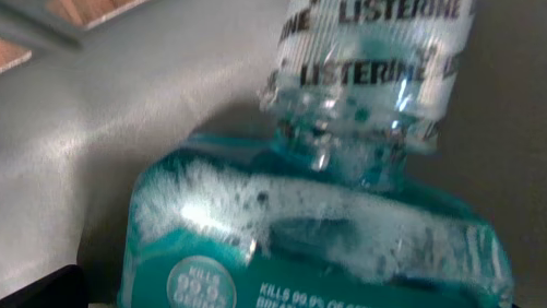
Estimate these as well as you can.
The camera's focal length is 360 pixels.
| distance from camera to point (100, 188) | 9.4 centimetres. |
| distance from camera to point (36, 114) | 9.2 centimetres. |
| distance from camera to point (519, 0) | 9.3 centimetres. |
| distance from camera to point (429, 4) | 6.8 centimetres. |
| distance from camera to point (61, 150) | 9.3 centimetres. |
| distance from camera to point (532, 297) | 10.3 centimetres. |
